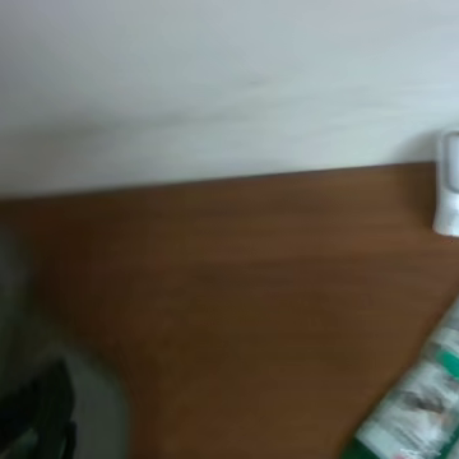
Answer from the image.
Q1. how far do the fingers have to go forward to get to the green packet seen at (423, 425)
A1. It's 8.7 inches.

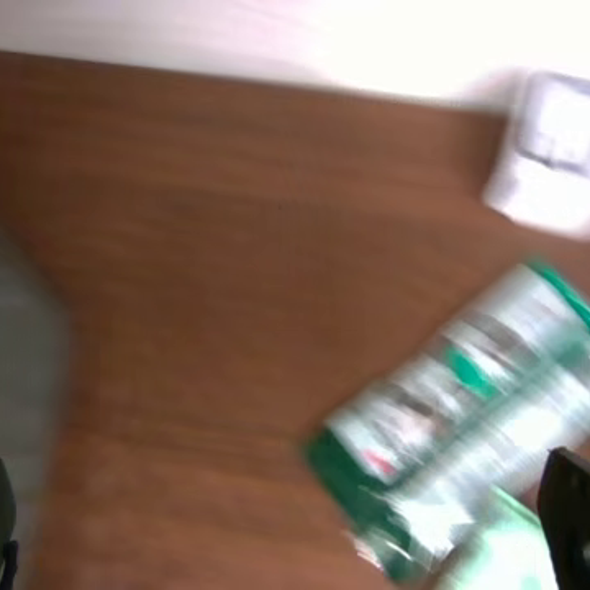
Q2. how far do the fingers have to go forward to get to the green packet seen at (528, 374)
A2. It's 12.4 inches.

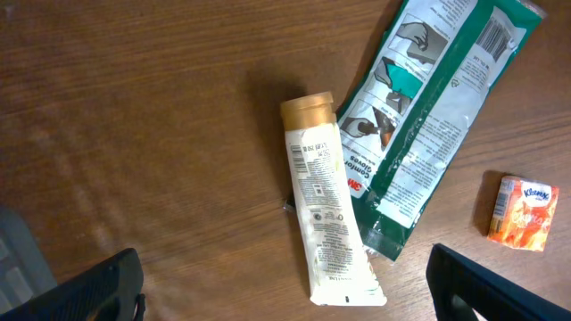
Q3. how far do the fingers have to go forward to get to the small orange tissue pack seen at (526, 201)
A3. It's 7.5 inches.

